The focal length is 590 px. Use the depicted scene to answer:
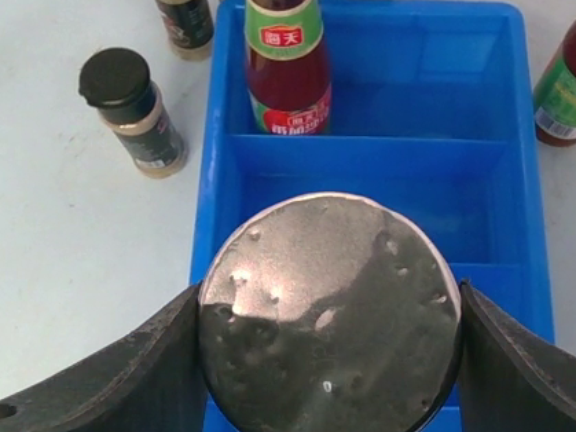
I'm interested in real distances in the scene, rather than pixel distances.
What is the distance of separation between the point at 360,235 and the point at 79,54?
42.6cm

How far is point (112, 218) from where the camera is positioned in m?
0.44

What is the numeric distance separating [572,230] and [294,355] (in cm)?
35.5

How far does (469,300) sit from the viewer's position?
12.9 centimetres

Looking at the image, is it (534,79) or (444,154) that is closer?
(444,154)

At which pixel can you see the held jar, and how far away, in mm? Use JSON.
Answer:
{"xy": [330, 325], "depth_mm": 122}

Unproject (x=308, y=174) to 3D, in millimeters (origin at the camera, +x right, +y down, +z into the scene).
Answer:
(16, -30, 424)

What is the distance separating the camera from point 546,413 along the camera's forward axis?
8.1 cm

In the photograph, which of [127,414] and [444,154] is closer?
[127,414]

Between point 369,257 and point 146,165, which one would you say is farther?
point 146,165

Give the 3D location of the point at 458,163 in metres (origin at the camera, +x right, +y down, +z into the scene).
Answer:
(0.117, -0.036, 0.397)

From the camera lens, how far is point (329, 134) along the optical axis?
0.42 m

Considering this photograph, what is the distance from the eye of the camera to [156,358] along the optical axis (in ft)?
0.32

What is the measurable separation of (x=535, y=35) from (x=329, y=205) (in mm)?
420

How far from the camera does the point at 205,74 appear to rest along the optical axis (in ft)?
1.56

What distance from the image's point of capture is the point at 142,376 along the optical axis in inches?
3.59

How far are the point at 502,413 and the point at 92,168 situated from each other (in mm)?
401

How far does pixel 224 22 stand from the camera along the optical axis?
389 millimetres
